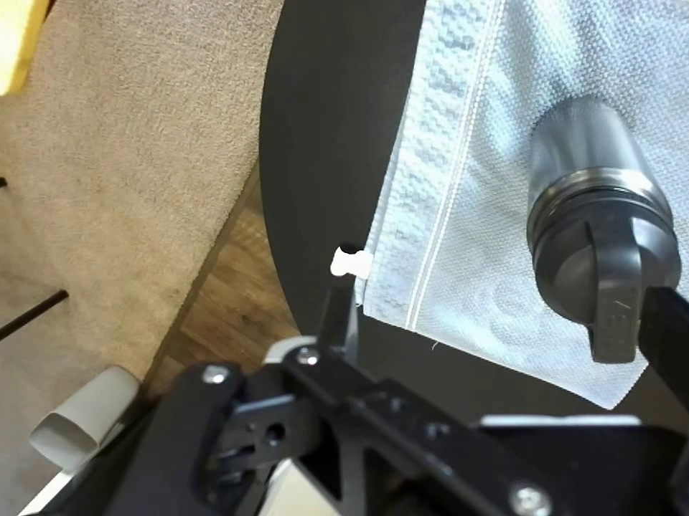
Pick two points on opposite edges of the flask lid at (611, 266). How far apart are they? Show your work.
True size ≈ 7.2 cm
Opposite edges: (558, 312), (667, 220)
Size in pixels = √((667 - 558)² + (312 - 220)²) = 143 px
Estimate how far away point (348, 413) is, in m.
0.09
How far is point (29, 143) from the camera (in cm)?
168.6
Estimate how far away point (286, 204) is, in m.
0.61
